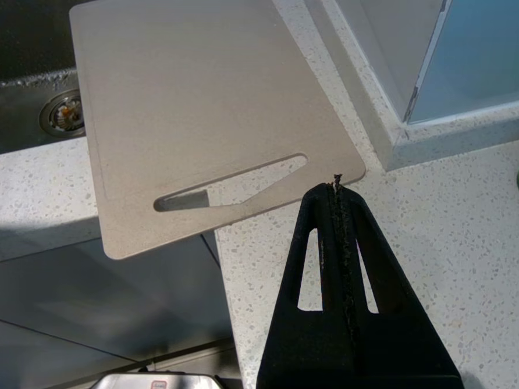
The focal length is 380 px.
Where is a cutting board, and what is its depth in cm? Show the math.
Pixel: (208, 106)
Opposite edges: (87, 136), (308, 64)
Size in the image = sqrt((308 - 87)**2 + (136 - 64)**2) = 232 px
True size ~ 24.3 cm
Depth = focal length * true size / size in the image = 380 * 24.3 / 232 = 39.8 cm
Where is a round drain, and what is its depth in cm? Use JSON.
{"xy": [60, 117], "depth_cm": 69.4}
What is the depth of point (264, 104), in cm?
39.1
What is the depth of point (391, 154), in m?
0.34
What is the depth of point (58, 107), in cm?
70.3
